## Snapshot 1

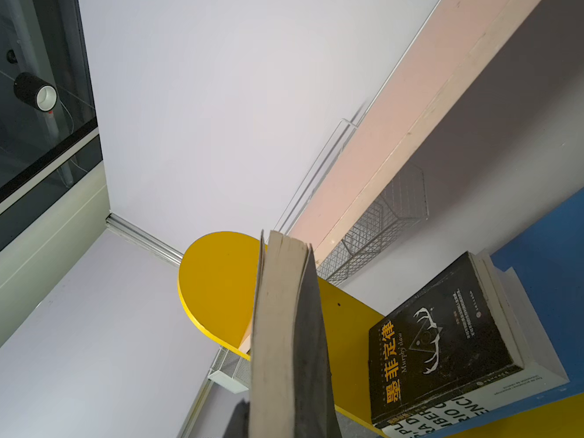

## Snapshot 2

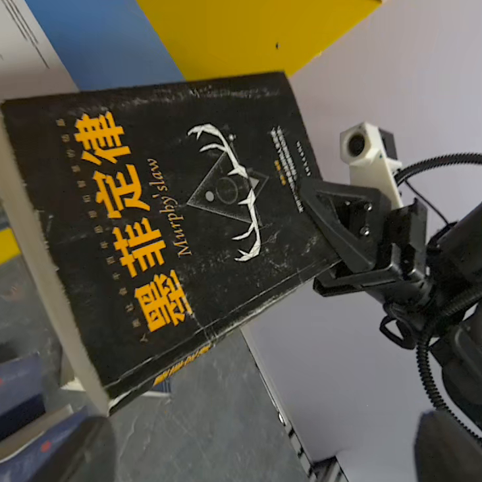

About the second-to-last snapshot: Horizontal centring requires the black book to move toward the left.
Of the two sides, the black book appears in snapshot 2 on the left.
